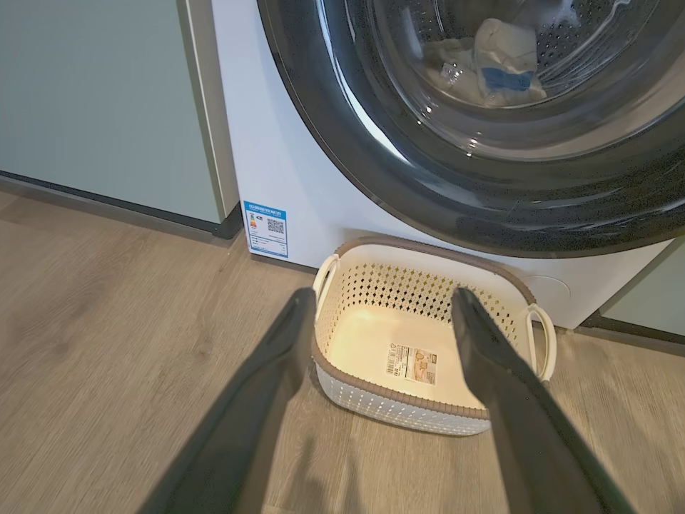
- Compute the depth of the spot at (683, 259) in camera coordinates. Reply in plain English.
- Depth: 15.9 inches.
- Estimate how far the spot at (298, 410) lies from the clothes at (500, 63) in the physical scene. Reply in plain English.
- Approximately 21.1 inches.
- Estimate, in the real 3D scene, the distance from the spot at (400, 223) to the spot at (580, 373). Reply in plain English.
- About 15.9 inches.
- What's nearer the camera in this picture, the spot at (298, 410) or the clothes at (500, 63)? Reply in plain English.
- The nearer one is the clothes at (500, 63).
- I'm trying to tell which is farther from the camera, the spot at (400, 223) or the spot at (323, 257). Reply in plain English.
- The spot at (323, 257) is the more distant one.
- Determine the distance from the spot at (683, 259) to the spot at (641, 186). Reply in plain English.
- I get 7.5 inches.
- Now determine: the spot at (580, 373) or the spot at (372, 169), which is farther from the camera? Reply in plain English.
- The spot at (580, 373) is the farther one.
